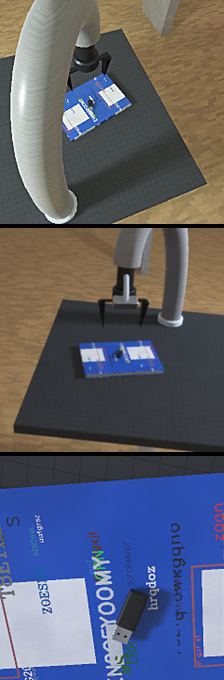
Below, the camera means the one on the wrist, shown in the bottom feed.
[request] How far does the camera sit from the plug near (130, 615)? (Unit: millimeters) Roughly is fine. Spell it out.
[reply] Two hundred seventeen millimetres.
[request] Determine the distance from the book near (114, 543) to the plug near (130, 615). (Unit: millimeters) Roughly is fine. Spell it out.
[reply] Fifty millimetres.
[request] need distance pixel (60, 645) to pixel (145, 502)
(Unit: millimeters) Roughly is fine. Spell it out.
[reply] One hundred twenty millimetres.
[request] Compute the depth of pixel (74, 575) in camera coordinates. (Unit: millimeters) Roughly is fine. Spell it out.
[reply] Two hundred twenty-six millimetres.
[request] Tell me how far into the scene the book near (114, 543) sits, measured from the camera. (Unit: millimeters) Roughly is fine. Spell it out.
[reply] Two hundred seventeen millimetres.
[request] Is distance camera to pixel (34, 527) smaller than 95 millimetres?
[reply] No.
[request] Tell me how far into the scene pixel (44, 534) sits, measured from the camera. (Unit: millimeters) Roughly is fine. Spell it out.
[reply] Two hundred twenty-two millimetres.
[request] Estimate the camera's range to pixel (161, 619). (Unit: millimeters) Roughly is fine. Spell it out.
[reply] Two hundred twenty-five millimetres.
